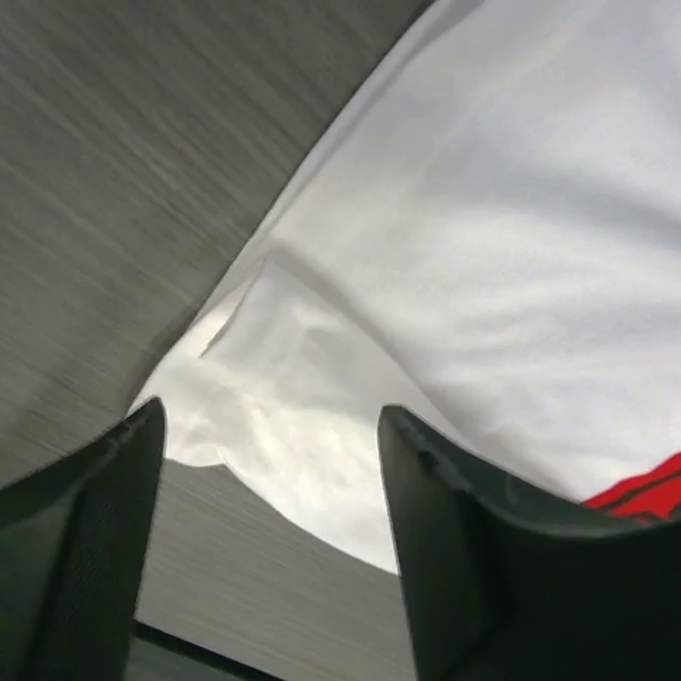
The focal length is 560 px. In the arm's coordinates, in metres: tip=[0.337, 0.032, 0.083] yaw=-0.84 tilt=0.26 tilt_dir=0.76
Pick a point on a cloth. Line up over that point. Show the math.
Cloth: at (501, 254)
Going straight down, the gripper lands at: (279, 284)
Offset right in the image: about 0.078 m
Offset up in the image: about 0.015 m
Image right, in the arm's axes = (cos(yaw), sin(yaw)) = (cos(-0.84), sin(-0.84)) = (0.667, -0.745)
Image up, in the arm's axes = (-sin(yaw), cos(yaw)) = (0.745, 0.667)
Move = offset right * image right + offset up * image up = 0.078 * (0.667, -0.745) + 0.015 * (0.745, 0.667) = (0.063, -0.048) m
Goal = tip + move = (0.337, 0.032) + (0.063, -0.048) = (0.400, -0.016) m
Length of the move = sqrt(0.063^2 + (-0.048)^2) = 0.079 m
Lined up to begin with (within 0.02 m)? 0.079 >= 0.02, so no
